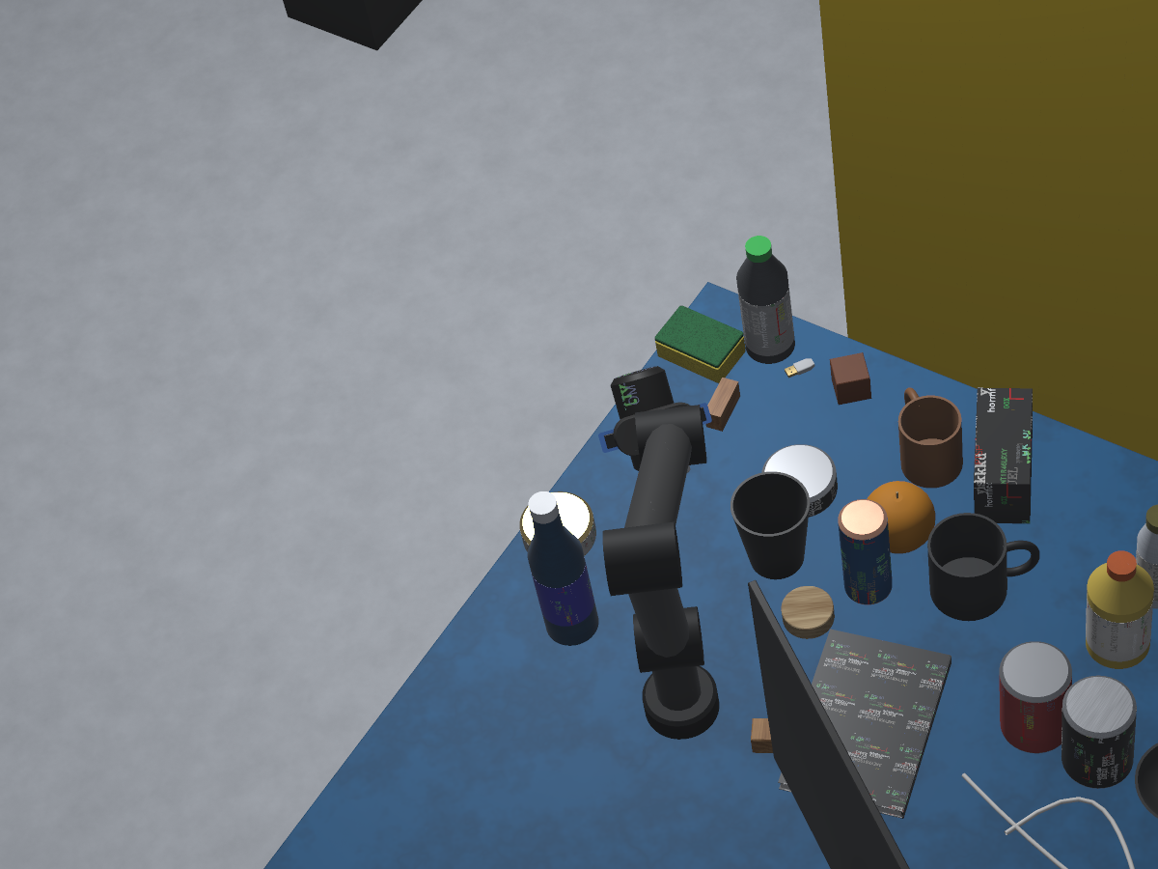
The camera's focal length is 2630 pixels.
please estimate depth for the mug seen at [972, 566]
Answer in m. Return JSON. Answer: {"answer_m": 2.91}
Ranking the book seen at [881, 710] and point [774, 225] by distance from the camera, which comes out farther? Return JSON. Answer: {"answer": "point [774, 225]"}
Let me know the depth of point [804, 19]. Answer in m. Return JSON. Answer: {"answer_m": 4.42}
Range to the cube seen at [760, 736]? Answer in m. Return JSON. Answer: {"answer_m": 2.79}
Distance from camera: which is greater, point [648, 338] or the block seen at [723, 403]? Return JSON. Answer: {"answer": "point [648, 338]"}
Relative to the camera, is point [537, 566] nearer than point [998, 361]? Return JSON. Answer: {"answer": true}
